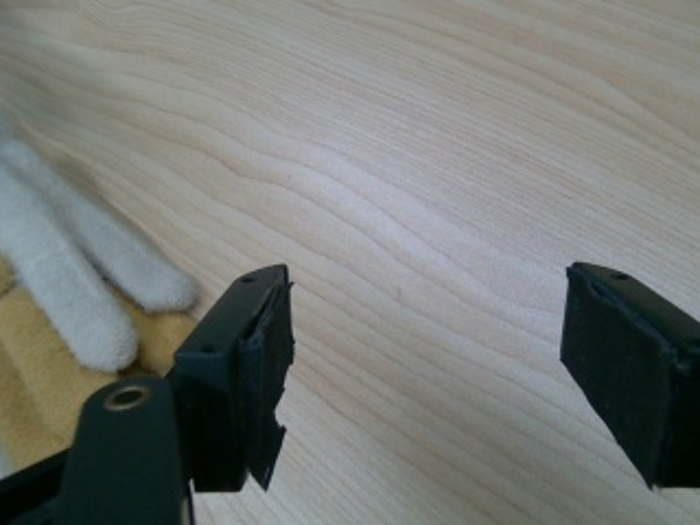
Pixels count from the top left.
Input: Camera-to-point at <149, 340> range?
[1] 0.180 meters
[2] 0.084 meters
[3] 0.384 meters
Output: 1
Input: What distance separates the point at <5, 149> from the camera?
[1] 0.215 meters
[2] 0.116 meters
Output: 1
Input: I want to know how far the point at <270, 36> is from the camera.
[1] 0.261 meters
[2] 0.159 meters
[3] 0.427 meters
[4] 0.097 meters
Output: 1
